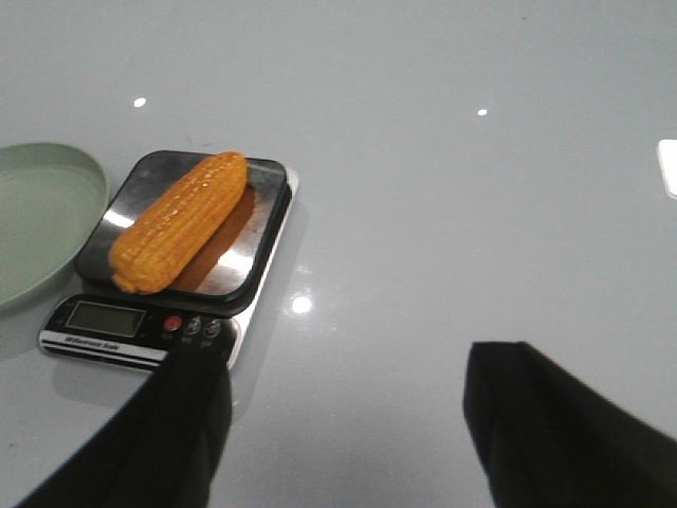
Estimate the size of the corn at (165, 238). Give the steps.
Physical span ~ 13.2 cm
Edge pixels: (118, 286), (245, 159)
Span in pixels = sqrt((245 - 118)**2 + (286 - 159)**2) = 180 px
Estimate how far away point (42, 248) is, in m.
0.442
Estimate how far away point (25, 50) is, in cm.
67.4
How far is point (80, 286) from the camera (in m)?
0.392
